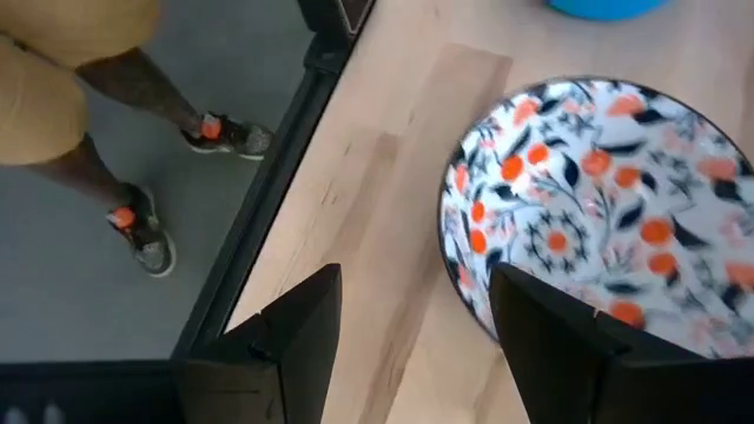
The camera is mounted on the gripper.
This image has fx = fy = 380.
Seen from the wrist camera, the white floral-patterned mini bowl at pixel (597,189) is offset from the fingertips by 3.5in to the right.
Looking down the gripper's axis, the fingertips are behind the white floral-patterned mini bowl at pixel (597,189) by 2.9in.
